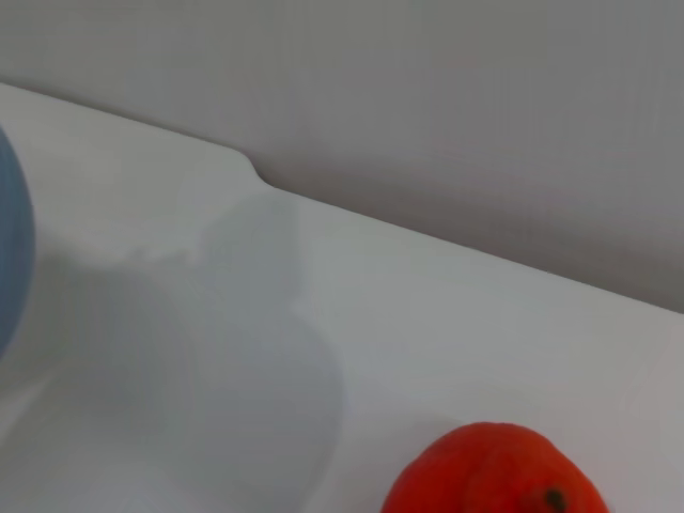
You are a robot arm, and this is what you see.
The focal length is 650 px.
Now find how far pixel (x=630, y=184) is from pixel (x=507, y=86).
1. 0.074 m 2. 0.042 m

1

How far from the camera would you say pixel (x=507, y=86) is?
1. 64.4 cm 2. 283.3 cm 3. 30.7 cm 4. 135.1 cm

3

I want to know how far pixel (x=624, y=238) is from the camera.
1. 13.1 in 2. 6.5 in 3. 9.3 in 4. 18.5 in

1

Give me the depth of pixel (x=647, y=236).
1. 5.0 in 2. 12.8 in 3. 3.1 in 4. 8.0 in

2

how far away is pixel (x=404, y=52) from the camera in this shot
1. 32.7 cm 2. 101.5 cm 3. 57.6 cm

1

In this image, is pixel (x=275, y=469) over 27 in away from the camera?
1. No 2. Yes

1

